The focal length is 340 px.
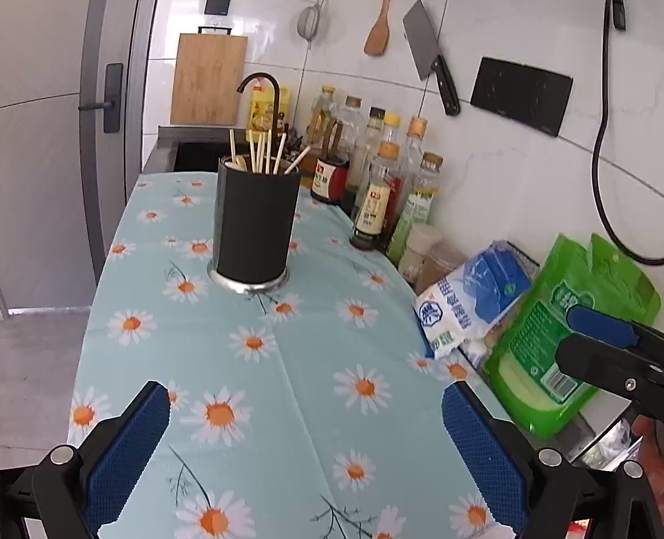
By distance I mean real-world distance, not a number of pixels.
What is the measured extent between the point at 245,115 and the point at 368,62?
62.7cm

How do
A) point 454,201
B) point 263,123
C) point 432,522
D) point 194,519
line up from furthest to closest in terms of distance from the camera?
point 263,123
point 454,201
point 432,522
point 194,519

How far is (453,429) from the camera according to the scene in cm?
10.0

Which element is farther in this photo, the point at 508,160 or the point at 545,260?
the point at 508,160

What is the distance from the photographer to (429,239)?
0.513m

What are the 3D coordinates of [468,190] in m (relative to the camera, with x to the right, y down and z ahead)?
(0.221, -0.130, 0.512)

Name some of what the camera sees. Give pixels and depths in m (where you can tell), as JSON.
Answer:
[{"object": "desk", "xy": [218, 363], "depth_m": 0.336}, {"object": "green bag", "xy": [561, 330]}, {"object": "blue-and-white bag", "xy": [466, 302], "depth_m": 0.436}, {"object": "black utensil holder", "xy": [255, 227], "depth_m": 0.409}]

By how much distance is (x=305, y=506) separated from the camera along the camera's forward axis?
22.7 centimetres

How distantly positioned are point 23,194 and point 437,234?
1.559 metres

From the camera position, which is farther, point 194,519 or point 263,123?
point 263,123

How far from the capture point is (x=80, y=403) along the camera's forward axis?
0.242m

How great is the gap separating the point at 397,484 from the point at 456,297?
265 mm

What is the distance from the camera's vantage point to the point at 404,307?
0.500 meters

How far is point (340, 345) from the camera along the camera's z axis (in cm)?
40.1

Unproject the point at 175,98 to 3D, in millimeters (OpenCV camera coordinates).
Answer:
(-561, -643, 1052)

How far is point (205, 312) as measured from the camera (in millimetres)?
396

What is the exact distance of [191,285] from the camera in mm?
435

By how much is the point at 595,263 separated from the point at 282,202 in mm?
374
